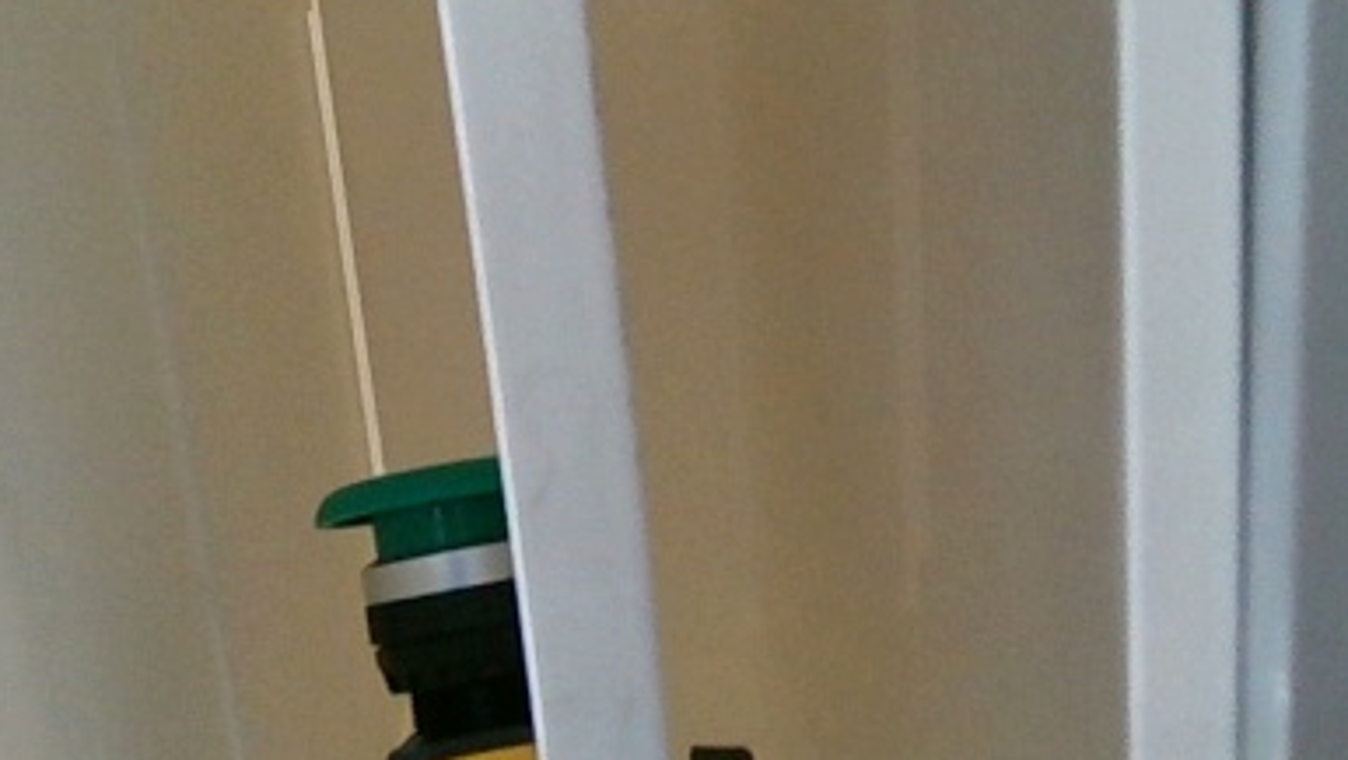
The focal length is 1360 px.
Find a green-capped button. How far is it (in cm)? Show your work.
Position in the image: (425, 509)
Edges: (403, 470), (419, 557)
Size in pixels = sqrt((419 - 403)^2 + (557 - 470)^2) = 88 px
Actual size ≈ 1.2 cm
Distance = focal length * actual size / size in pixels = 1360 * 1.2 / 88 = 18.5 cm
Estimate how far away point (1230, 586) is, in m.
0.146
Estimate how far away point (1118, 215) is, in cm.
14.4
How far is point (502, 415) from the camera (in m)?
0.119
